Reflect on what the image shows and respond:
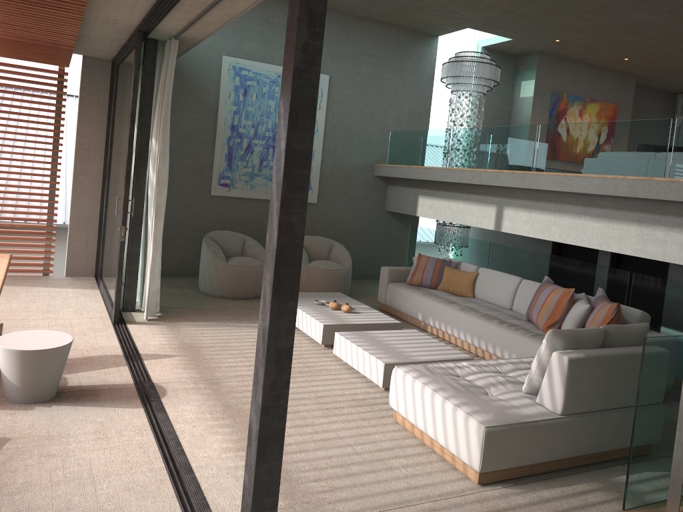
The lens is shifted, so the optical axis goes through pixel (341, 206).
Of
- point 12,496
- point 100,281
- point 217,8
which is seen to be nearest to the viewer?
point 12,496

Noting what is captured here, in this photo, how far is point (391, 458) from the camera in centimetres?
362

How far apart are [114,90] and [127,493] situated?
5627 mm

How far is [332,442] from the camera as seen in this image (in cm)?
375

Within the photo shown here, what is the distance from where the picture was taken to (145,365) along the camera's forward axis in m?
4.81

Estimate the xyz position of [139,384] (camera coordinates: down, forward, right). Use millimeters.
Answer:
(1323, 4385, -1501)

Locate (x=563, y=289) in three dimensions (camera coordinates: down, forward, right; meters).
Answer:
(0.80, 5.66, 2.13)

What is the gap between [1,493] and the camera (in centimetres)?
288

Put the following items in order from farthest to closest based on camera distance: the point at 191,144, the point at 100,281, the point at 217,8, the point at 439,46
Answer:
the point at 439,46 > the point at 191,144 > the point at 100,281 > the point at 217,8

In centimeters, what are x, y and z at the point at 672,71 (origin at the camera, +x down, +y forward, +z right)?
(-255, 1114, 626)

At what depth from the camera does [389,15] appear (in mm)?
9266

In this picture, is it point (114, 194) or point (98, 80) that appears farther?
point (98, 80)

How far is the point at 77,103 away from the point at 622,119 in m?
13.0

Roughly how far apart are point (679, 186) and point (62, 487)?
5.13 meters

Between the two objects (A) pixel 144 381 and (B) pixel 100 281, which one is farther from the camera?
(B) pixel 100 281

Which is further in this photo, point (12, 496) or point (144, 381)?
point (144, 381)

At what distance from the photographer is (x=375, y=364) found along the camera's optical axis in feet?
15.7

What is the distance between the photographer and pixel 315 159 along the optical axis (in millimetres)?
9406

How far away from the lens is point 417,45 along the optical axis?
10.1 metres

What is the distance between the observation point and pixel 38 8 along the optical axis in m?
4.59

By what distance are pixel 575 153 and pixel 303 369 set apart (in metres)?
3.75

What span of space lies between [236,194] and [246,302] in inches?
80.4

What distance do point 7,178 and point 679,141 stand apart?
25.3 feet
